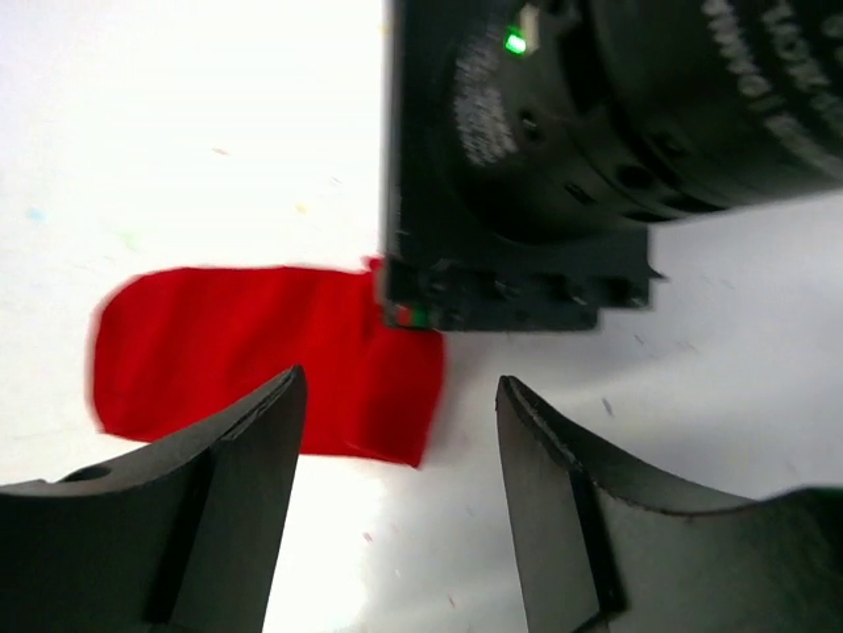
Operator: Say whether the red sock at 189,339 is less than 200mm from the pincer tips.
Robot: yes
